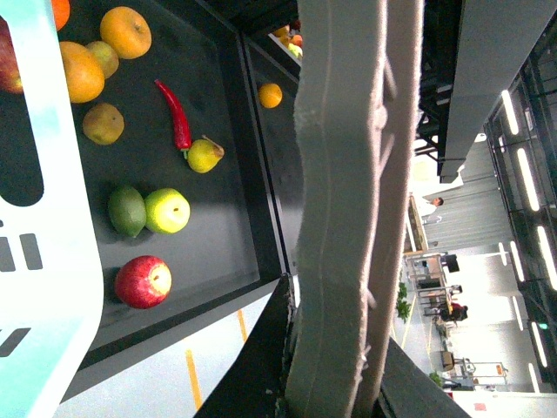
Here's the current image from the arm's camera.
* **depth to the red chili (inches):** 28
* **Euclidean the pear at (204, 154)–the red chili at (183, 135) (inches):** 2
